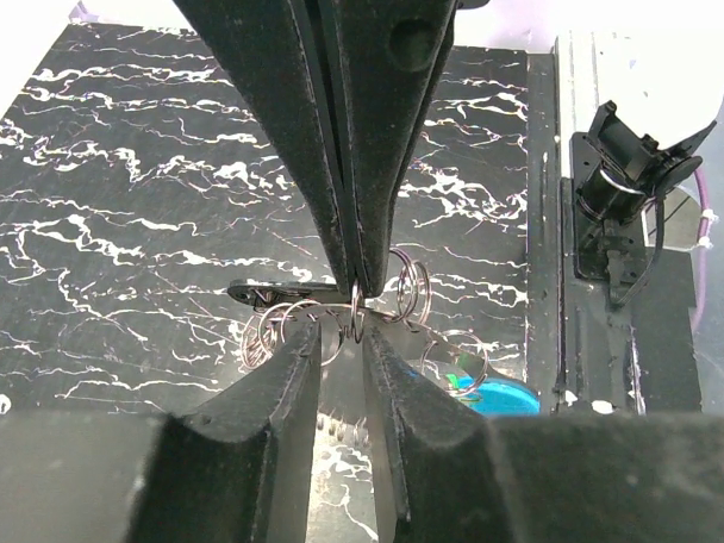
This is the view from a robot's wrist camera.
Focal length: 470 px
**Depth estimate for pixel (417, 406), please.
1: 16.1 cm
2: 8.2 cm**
2

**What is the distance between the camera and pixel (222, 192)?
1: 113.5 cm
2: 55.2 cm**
2

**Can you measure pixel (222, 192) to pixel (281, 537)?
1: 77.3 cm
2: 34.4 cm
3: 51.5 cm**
3

